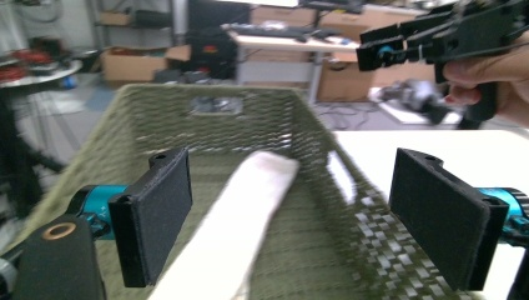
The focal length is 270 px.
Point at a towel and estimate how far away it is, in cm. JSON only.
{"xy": [208, 271], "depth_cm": 26.8}
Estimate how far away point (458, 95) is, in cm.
25.5
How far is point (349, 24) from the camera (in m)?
2.63
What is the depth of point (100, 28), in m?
2.77
